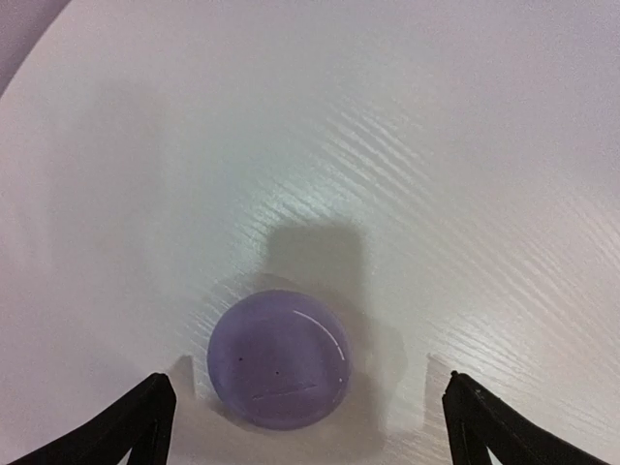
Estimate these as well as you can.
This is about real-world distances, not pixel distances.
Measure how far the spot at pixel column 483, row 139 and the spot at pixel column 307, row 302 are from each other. 9.3 cm.
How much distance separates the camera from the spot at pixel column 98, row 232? 11.5 cm.
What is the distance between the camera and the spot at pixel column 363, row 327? 11.2 cm.
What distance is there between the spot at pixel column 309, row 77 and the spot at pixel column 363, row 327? 9.6 cm.
